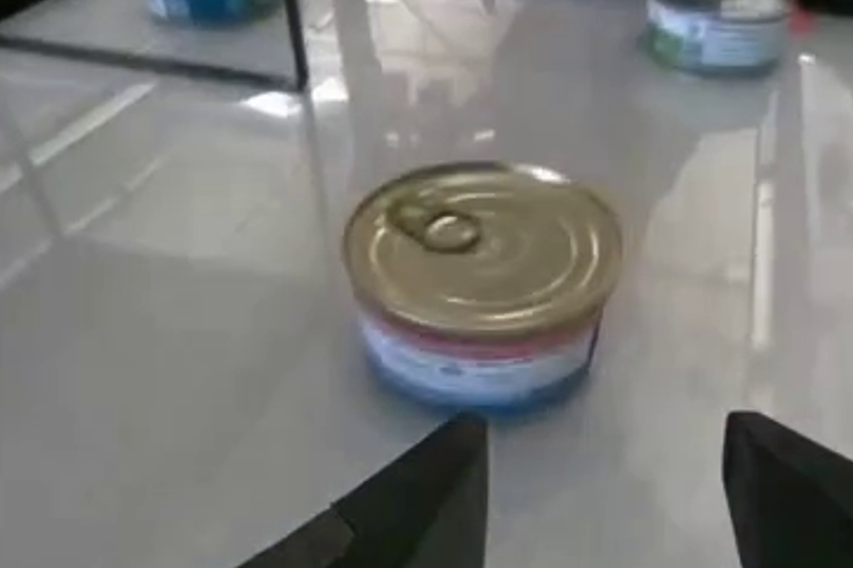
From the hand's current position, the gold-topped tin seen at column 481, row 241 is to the left.
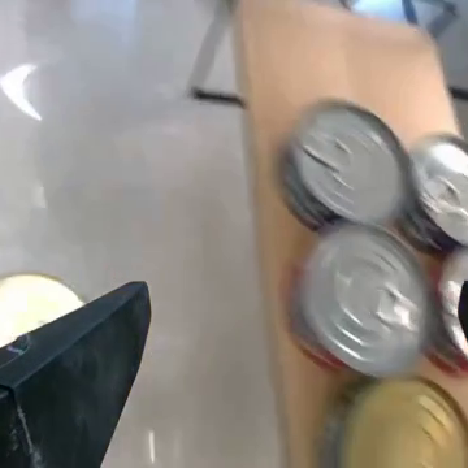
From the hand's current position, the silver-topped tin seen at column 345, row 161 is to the right.
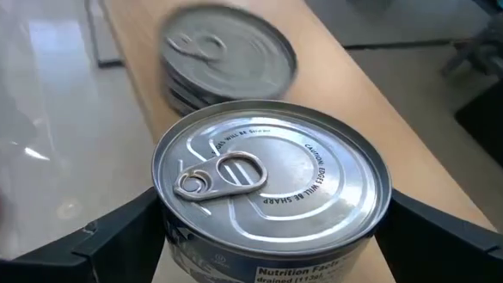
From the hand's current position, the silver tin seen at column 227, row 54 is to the left.
